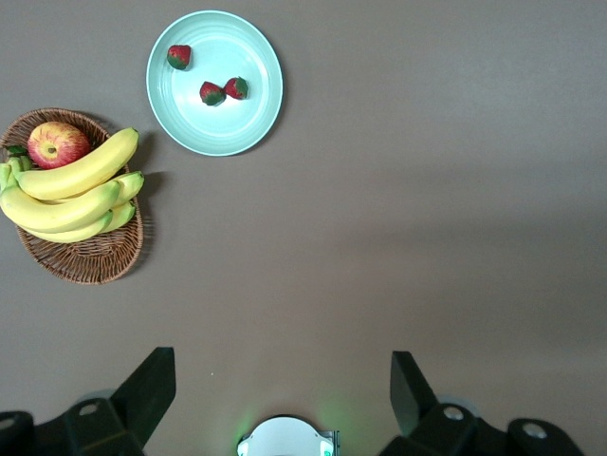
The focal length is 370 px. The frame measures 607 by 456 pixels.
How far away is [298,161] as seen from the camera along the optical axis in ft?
1.905

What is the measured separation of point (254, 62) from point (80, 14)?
26.1cm

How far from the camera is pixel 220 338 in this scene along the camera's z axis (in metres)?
0.669

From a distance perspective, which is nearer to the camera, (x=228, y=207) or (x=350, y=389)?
(x=228, y=207)

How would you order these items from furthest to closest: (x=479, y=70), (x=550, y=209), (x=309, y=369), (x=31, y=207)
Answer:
(x=309, y=369) → (x=550, y=209) → (x=479, y=70) → (x=31, y=207)

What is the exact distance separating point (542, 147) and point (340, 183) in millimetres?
321

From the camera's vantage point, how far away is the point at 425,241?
0.613 metres

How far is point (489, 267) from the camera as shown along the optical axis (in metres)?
0.624

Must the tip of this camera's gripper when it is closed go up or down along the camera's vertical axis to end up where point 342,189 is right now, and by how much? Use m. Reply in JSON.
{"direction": "up", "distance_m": 0.130}

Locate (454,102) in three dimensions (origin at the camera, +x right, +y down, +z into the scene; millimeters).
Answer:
(225, -197, 554)

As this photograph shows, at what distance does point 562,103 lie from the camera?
0.553 m

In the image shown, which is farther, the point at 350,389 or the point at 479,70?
the point at 350,389

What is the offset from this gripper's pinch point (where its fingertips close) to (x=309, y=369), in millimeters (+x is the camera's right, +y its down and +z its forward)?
(16, 192, 519)

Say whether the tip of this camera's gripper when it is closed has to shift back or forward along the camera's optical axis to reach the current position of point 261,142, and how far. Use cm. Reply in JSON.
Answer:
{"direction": "forward", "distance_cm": 41.0}

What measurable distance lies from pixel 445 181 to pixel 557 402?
48.9 centimetres

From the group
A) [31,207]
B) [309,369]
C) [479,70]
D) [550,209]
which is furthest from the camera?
[309,369]

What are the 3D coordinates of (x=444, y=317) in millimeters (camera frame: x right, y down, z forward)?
(244, 152, 650)

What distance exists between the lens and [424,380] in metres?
0.125

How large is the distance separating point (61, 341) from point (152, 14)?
1.933 ft

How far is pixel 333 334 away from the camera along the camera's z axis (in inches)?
26.08

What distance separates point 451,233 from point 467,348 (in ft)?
0.729

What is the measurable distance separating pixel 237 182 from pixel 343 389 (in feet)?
1.415

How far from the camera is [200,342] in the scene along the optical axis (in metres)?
0.673

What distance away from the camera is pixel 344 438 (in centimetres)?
72.5

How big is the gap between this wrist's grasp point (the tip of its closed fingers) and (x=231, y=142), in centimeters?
45.4

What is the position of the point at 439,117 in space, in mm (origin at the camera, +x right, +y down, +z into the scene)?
(204, -175, 560)
